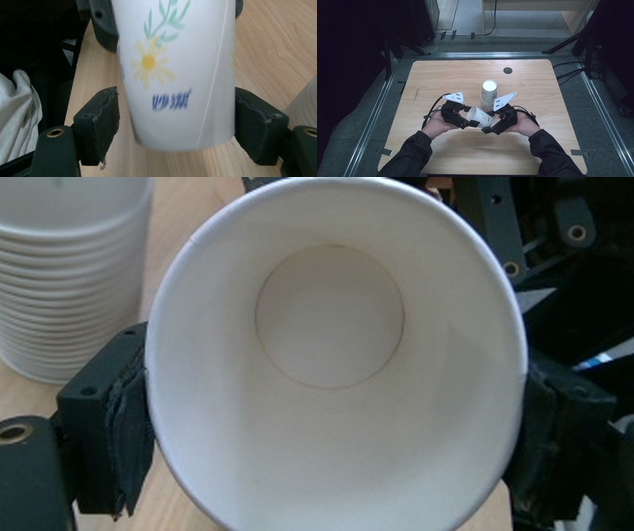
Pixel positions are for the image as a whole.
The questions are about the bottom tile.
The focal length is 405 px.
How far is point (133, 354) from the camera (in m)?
0.08
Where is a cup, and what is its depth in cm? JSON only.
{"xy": [333, 363], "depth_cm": 13.8}
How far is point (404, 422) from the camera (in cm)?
10.3
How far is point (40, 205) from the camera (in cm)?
12.0
